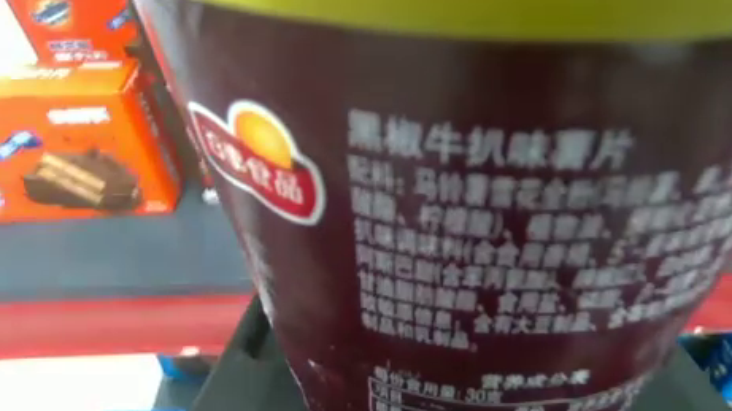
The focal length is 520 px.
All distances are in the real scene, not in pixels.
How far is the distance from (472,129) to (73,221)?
391 millimetres

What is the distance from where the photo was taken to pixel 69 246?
1.134ft

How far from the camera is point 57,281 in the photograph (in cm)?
32.3

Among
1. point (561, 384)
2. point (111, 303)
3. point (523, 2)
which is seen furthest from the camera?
point (111, 303)

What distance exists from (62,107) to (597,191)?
34.0 cm

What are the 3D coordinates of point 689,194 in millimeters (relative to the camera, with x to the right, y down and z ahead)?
(24, -1, 38)

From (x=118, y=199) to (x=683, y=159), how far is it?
379mm

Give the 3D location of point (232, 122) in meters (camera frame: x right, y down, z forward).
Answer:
(-0.011, -0.006, 0.042)

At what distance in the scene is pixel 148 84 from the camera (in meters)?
0.318

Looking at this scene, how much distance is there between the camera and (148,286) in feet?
1.055

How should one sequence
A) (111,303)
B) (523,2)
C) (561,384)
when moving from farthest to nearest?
(111,303) → (561,384) → (523,2)

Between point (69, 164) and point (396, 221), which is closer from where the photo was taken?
point (396, 221)

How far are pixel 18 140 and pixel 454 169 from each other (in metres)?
0.360

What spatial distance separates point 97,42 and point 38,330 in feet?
0.863

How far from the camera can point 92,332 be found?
1.063ft

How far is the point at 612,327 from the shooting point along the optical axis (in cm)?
4.7

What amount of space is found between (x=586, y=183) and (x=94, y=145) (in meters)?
0.350

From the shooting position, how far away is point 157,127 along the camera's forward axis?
13.33 inches

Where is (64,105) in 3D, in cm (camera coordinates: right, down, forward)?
(-17.4, -5.8, 31.1)

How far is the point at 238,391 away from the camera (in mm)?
79

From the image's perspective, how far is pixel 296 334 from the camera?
2.39 inches

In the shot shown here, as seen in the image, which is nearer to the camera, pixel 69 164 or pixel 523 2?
pixel 523 2

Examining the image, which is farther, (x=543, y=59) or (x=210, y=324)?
(x=210, y=324)
